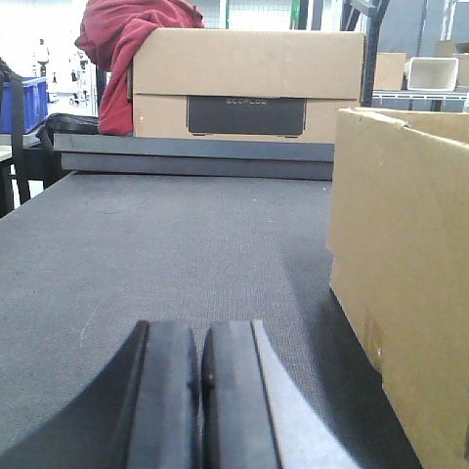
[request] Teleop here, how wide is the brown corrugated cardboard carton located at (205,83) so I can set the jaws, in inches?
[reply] 8.1 inches
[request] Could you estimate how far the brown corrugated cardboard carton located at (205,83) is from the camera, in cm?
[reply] 96.1 centimeters
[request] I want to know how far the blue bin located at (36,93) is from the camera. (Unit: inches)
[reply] 62.2 inches
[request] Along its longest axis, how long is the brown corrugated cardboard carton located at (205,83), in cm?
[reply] 44.9 centimeters
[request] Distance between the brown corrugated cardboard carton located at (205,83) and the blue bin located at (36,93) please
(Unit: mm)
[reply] 827 millimeters
